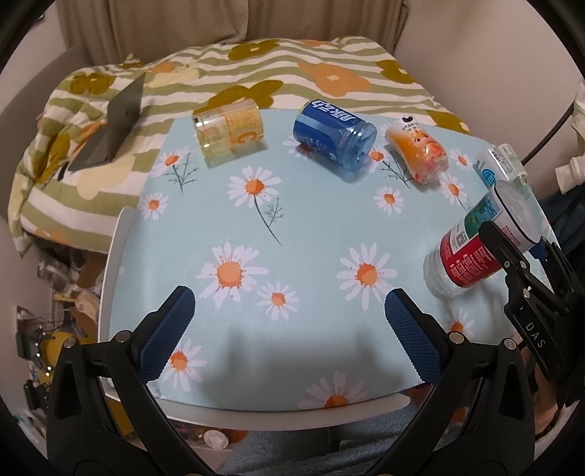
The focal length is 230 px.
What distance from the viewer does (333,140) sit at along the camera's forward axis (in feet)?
0.778

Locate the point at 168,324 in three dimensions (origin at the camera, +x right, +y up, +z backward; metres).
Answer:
(-0.052, -0.042, -0.078)

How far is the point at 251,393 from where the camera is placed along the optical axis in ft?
0.500

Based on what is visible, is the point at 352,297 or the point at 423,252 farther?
the point at 423,252

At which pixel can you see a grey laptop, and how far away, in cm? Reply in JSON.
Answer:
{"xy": [117, 121], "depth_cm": 48.3}

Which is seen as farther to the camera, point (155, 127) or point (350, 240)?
point (155, 127)

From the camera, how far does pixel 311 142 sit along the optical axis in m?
0.260

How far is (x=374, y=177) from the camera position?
272 mm

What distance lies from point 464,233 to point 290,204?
0.180 metres

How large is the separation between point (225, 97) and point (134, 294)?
2.323ft

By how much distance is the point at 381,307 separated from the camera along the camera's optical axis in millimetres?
196

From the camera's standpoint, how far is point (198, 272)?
20.4cm

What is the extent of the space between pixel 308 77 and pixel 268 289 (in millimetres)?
780

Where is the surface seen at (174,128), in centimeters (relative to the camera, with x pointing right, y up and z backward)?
(-18.8, 15.5, -30.8)

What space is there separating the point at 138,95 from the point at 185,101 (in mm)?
190

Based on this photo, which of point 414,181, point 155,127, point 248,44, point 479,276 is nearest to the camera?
point 479,276

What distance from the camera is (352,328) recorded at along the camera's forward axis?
0.609ft

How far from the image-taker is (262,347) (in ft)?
0.573

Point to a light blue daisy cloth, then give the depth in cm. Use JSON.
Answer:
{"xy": [293, 238], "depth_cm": 22.8}
